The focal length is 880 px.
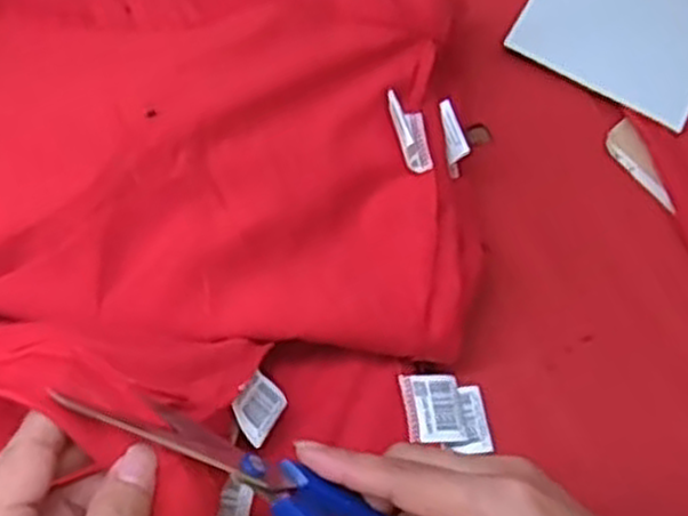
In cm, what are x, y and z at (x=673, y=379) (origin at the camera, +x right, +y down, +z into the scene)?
(16.2, 6.0, 44.4)

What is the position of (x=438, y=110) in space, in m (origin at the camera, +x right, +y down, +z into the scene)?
(0.047, -0.075, 0.445)

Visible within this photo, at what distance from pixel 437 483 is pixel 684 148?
0.862ft

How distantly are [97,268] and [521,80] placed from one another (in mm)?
261

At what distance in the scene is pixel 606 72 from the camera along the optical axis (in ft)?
1.633

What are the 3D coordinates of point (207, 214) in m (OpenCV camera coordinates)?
(-0.061, -0.020, 0.386)

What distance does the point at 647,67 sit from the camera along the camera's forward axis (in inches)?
19.74

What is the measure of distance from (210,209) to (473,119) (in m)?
0.174

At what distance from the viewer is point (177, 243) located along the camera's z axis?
0.382 metres

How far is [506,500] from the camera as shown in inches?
12.47

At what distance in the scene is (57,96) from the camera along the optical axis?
364 mm

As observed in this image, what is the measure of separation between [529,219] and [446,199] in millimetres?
78

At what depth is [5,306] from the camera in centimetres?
37.1

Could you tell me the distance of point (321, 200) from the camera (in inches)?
15.89

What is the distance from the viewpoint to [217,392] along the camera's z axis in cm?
34.7

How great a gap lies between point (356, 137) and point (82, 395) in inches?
7.05

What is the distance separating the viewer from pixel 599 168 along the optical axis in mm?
488

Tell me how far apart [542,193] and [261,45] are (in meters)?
0.177
